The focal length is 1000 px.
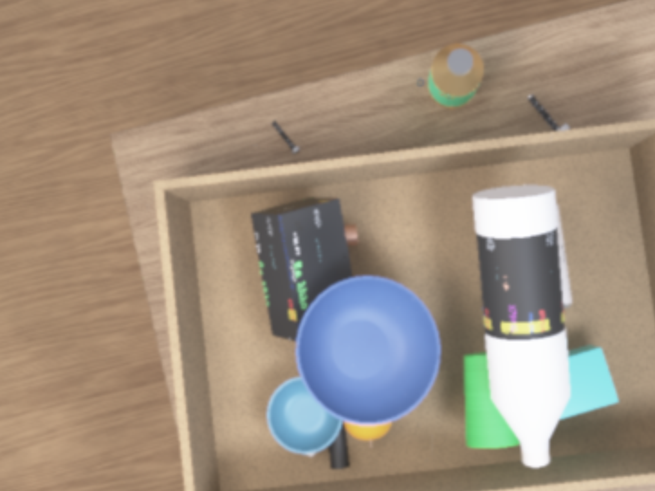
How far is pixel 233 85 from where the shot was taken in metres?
1.99

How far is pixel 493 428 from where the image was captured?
46.13 inches

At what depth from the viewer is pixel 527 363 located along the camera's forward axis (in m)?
1.09

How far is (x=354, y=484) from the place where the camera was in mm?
1258

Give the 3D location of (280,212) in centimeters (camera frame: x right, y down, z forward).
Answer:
(-5.5, -3.9, 117.7)

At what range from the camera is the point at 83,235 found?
198.9 centimetres

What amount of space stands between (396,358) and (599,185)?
355 millimetres

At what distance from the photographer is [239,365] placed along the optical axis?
1.31 meters

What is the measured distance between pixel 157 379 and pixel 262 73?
64.0 centimetres

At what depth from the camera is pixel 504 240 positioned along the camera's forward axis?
3.501ft

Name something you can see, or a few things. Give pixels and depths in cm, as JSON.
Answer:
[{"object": "box", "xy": [300, 257], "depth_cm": 118.1}, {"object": "bottle", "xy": [524, 311], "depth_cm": 107.8}, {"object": "bowl", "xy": [367, 351], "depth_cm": 121.7}]

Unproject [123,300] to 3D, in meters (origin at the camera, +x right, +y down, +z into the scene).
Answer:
(-0.403, 0.108, 1.979)

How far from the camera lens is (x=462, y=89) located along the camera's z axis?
1215 mm
